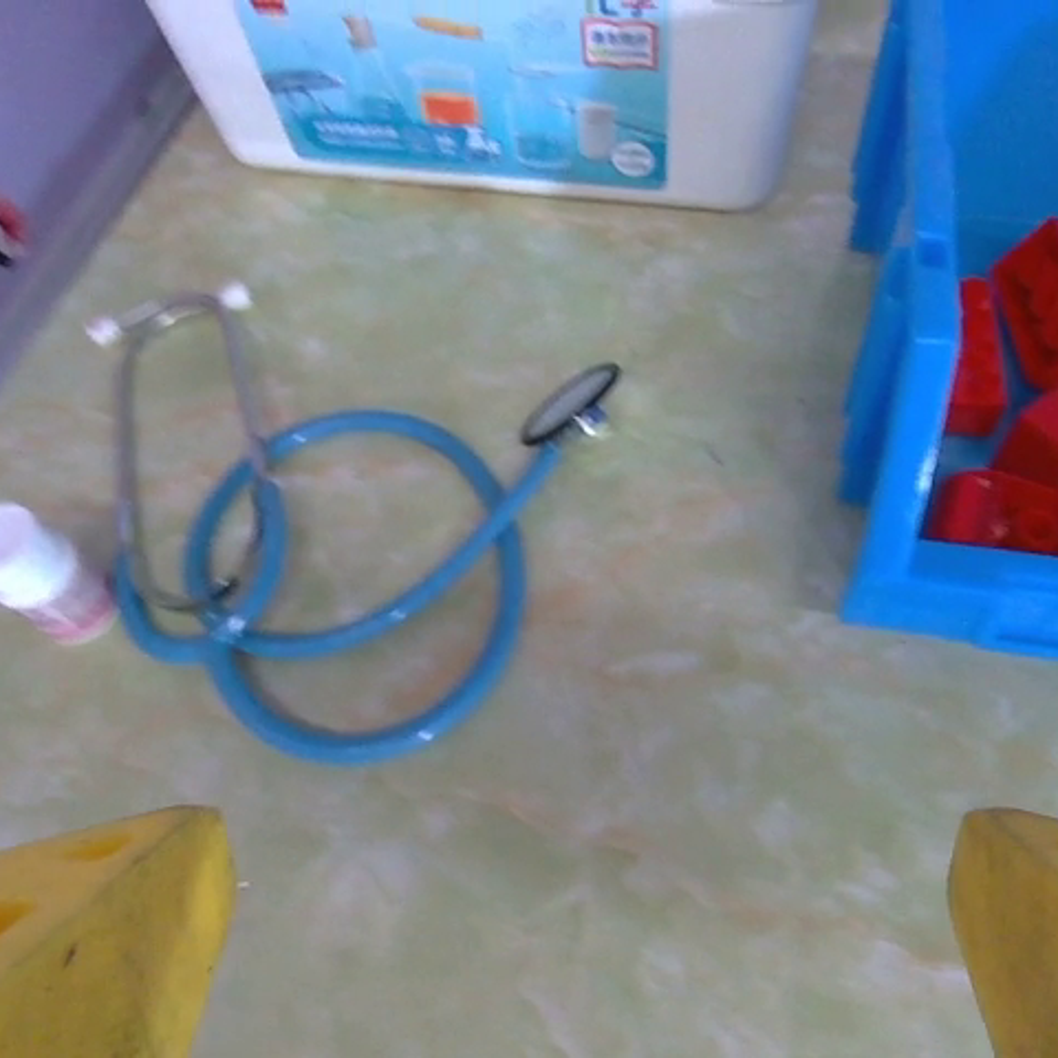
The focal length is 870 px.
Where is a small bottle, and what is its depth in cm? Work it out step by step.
Pixel: (29, 569)
Endpoints: (10, 606), (62, 538)
Size in the image = sqrt((62 - 10)^2 + (606 - 538)^2) = 86 px
Physical size ≈ 2.7 cm
Distance from the camera = focal length * physical size / size in the image = 870 * 2.7 / 86 = 27.3 cm
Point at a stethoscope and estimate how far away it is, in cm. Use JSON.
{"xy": [371, 419], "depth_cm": 34.3}
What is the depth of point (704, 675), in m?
0.286
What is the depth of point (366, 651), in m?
0.296
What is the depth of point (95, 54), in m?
0.504
